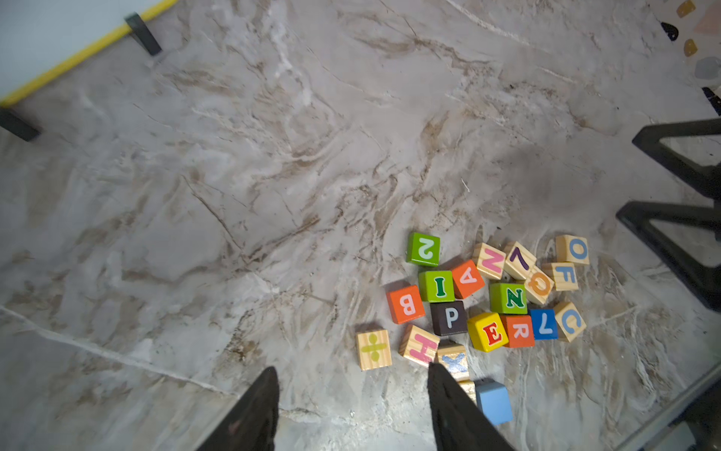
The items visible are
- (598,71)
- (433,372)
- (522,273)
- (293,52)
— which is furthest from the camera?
(598,71)

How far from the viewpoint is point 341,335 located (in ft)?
0.81

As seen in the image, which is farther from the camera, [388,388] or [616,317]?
[616,317]

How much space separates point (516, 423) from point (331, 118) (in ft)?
1.19

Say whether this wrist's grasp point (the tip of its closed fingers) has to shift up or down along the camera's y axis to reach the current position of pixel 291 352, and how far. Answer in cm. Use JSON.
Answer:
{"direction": "down", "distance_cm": 5.2}

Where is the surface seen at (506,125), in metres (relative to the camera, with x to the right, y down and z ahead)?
(0.199, -0.135, 0.335)

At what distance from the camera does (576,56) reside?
0.39m

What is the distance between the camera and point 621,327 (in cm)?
30.2

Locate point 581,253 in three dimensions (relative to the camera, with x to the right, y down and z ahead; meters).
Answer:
(0.265, 0.021, 0.297)

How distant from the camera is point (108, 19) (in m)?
0.24

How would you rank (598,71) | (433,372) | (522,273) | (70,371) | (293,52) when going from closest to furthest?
(433,372) < (70,371) < (522,273) < (293,52) < (598,71)

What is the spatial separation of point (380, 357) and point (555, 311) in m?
0.21

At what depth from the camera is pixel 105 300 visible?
0.22 m

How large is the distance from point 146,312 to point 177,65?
241 millimetres

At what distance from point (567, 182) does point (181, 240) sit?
0.46m

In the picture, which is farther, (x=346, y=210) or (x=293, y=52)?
(x=293, y=52)

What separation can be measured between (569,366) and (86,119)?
21.99 inches

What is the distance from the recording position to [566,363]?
281 millimetres

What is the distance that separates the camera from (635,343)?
301 millimetres

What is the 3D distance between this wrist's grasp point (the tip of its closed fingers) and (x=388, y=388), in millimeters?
176

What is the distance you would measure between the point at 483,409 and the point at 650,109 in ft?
1.61

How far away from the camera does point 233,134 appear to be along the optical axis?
0.883 ft

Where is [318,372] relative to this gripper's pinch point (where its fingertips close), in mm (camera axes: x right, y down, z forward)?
(-36, 70, 141)

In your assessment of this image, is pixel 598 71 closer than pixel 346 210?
No

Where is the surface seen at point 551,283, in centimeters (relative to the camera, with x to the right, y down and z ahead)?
(21.7, 5.1, 28.1)

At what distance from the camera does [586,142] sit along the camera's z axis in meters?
0.35

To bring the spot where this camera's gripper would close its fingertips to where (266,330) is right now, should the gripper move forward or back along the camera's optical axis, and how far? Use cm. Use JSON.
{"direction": "forward", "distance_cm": 14.1}
